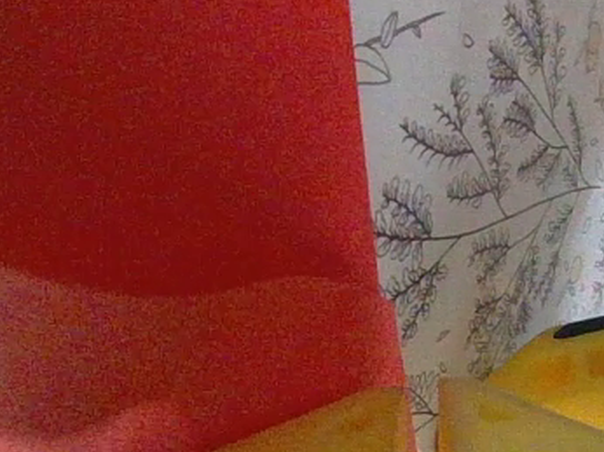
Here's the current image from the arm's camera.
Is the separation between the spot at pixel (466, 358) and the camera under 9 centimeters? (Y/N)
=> N
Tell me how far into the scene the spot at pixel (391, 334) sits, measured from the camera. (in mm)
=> About 114 millimeters.
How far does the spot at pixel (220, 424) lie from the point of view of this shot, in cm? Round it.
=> Depth: 9 centimeters.
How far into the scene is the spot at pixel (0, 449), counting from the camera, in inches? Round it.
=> 3 inches.
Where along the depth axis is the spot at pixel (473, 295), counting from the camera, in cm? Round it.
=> Around 15 centimeters.
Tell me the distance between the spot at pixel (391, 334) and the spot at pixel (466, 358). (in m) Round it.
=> It comes to 0.05 meters.
